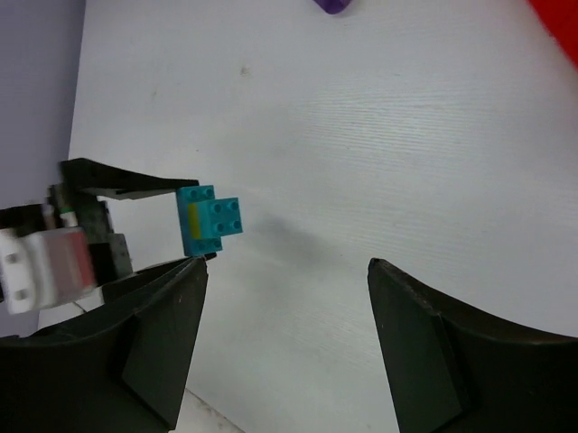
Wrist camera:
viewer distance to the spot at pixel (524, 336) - 2.6 in
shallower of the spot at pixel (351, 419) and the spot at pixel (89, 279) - the spot at pixel (89, 279)
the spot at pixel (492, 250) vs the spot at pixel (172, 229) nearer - the spot at pixel (492, 250)
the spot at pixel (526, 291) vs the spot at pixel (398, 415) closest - the spot at pixel (398, 415)
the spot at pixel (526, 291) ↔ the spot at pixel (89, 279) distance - 11.9 in
